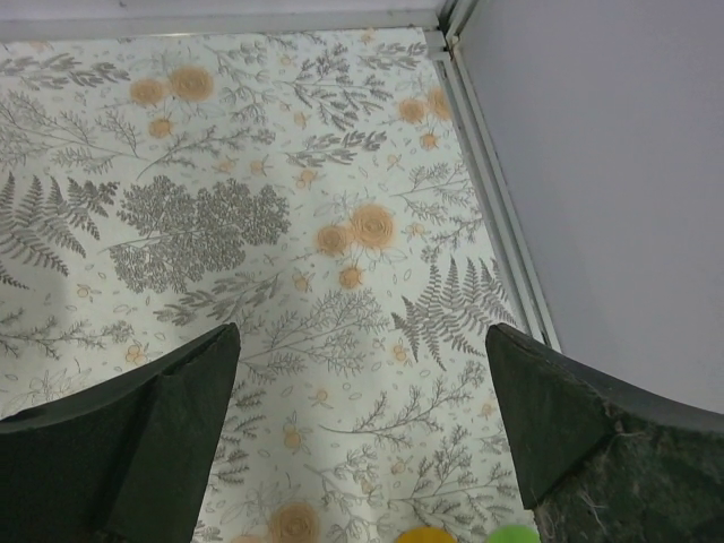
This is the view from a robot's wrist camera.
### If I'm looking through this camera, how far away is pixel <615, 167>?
37.7 cm.

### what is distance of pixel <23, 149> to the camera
Its depth is about 37.1 cm.

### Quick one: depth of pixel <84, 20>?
41.6 cm from the camera.

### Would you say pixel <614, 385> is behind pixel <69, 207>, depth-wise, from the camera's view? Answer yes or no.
no

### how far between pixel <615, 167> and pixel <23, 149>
roughly 50.6 cm

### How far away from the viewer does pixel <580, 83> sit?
39.3 cm from the camera.

